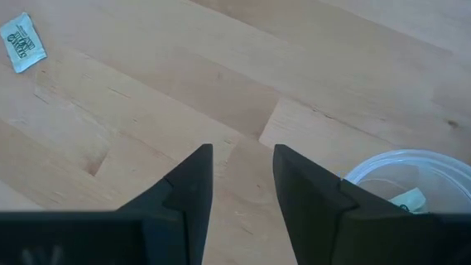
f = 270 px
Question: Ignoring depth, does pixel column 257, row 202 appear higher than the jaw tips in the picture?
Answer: No.

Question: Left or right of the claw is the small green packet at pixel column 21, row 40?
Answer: Measured against the claw, the small green packet at pixel column 21, row 40 lies left.

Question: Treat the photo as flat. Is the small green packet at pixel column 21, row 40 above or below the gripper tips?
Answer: In the photo, the small green packet at pixel column 21, row 40 is above the gripper tips.

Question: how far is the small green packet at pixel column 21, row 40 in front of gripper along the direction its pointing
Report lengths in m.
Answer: The approach depth from the fingertips to the small green packet at pixel column 21, row 40 is about 0.19 m.

